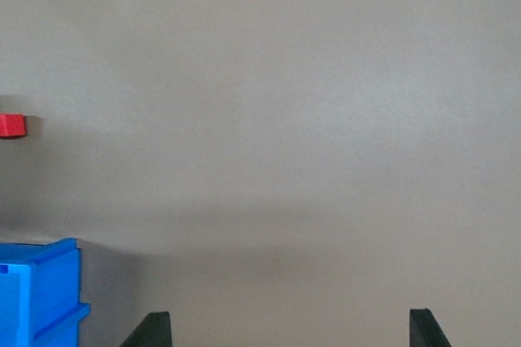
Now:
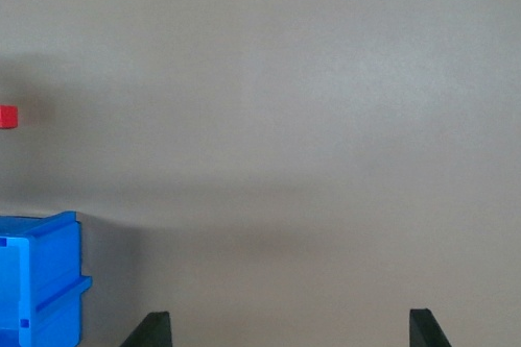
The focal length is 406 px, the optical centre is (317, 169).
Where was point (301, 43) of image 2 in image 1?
[298, 74]
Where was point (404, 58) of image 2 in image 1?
[398, 88]
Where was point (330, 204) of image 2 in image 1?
[327, 230]
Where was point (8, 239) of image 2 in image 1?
[10, 266]
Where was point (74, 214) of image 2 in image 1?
[75, 240]
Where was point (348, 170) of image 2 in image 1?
[344, 196]
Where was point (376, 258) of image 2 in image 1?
[373, 284]
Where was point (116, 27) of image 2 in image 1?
[120, 59]
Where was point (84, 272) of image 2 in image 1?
[82, 299]
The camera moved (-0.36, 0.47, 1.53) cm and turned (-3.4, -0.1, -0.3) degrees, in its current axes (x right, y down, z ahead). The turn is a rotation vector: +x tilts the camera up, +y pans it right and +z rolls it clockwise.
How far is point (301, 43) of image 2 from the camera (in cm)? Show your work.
Same point in image 1: (298, 74)
Lens distortion: small
Without the rotation = (298, 74) rotated by (3.4, 0.1, 0.3) degrees = (299, 48)
Shift in y = 48 − 43 = 5 px, too small to triangulate
Depth by eye ≈ 65.0 cm
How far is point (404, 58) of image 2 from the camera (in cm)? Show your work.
Same point in image 1: (398, 88)
Lens distortion: small
Without the rotation = (398, 88) rotated by (3.4, 0.1, 0.3) degrees = (400, 63)
Shift in y = 63 − 58 = 5 px, too small to triangulate
Depth by eye ≈ 64.8 cm
